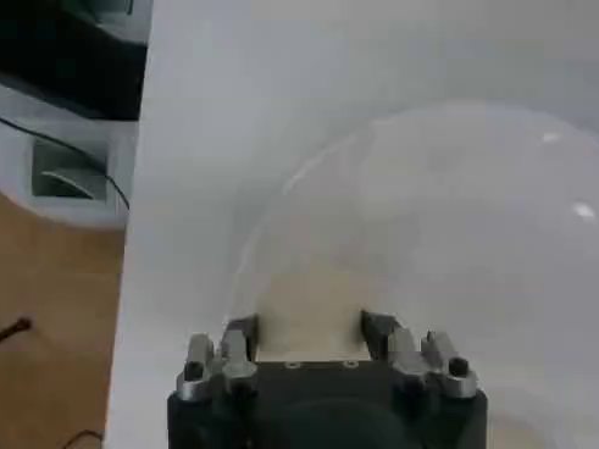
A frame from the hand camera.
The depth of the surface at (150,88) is 29cm.
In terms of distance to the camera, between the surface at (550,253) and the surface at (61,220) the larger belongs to the surface at (61,220).
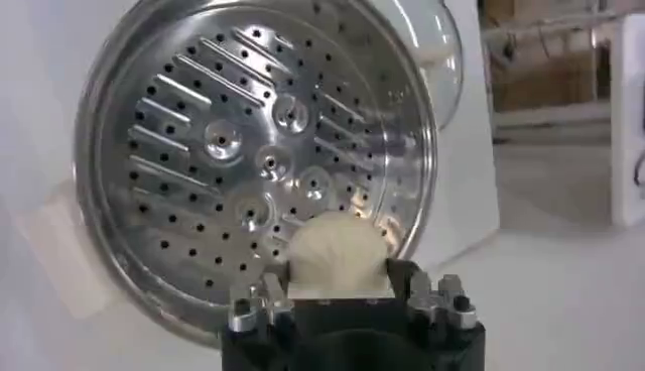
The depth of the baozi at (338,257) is 19cm.
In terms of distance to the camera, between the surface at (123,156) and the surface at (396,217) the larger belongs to the surface at (396,217).
